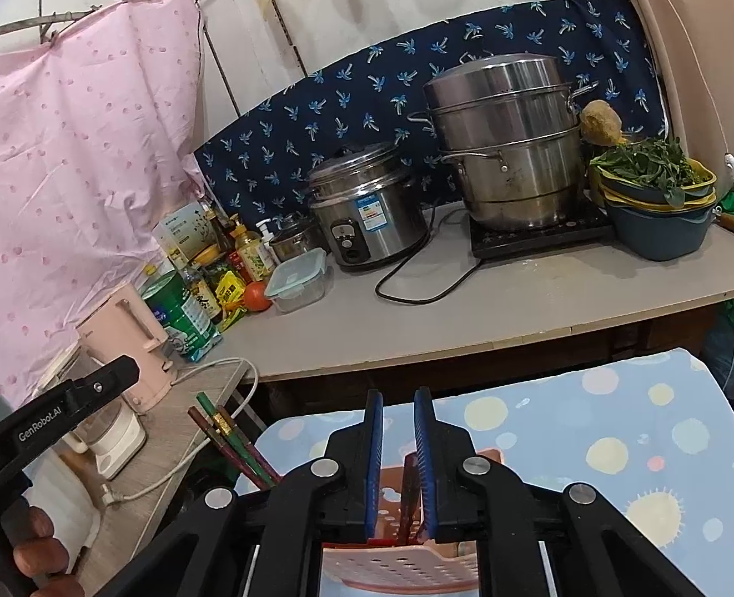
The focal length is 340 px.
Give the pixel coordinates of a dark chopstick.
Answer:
(410, 498)

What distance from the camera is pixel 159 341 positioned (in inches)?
24.43

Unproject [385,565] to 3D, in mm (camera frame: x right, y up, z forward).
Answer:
(8, -183, 185)

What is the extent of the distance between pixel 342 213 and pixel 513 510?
2.345ft

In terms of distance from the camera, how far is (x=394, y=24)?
78.2cm

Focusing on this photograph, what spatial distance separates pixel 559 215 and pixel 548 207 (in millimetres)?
34

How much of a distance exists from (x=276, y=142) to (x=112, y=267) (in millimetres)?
603

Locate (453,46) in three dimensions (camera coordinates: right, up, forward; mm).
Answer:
(207, 658, 698)

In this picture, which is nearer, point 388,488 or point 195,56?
point 388,488

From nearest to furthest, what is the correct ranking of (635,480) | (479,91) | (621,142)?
(635,480)
(479,91)
(621,142)

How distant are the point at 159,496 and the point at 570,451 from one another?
21.73 inches

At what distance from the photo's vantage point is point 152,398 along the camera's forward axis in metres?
0.615

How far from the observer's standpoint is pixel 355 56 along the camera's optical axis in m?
0.771

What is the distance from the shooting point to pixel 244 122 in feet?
3.096

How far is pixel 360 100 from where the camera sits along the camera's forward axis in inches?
33.13

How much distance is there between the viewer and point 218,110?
1.036 meters

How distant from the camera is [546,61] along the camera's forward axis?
41.8 centimetres

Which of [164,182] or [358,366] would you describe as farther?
[164,182]
